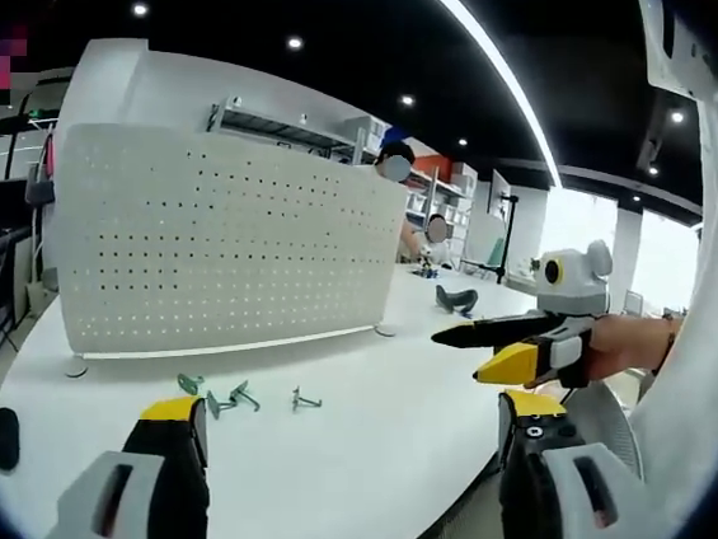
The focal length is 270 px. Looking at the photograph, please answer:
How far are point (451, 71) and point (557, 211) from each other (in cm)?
379.5

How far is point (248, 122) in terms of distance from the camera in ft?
6.940

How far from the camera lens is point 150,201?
0.295 m

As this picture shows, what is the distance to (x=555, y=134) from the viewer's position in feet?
9.332

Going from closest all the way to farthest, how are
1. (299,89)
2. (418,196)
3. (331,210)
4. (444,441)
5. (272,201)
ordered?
(444,441) < (272,201) < (331,210) < (299,89) < (418,196)

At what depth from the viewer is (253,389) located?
357mm

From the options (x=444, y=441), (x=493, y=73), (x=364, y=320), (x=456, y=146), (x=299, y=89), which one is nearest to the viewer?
(x=444, y=441)

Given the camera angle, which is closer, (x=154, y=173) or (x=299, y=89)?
(x=154, y=173)

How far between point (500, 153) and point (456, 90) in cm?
224.0

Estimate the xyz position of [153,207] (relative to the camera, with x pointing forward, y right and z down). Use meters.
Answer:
(0.300, -0.299, -0.092)

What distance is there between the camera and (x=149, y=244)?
1.015ft

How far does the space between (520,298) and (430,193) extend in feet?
8.285

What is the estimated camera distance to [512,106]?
106.16 inches

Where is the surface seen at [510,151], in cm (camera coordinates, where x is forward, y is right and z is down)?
(423.7, 293.4, -226.4)

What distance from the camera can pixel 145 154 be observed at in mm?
268

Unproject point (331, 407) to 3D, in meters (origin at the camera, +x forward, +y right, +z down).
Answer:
(0.359, -0.040, 0.204)

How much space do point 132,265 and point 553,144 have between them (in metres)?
4.944

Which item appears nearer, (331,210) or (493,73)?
(331,210)

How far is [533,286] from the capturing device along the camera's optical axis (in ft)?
9.351

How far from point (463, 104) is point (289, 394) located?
13.327ft

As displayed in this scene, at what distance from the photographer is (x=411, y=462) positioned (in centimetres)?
26.9

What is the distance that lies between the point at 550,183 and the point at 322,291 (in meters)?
6.003

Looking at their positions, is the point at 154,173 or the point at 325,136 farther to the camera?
the point at 325,136
